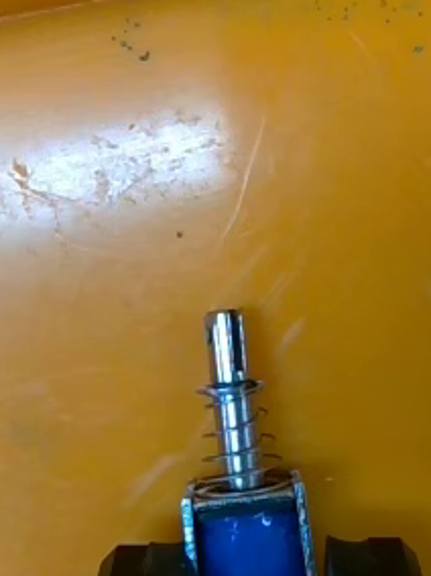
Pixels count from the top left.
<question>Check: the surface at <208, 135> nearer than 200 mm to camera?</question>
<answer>yes</answer>
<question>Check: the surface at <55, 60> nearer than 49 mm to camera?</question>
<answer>no</answer>
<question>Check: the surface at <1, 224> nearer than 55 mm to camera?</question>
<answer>no</answer>
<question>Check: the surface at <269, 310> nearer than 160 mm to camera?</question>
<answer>yes</answer>
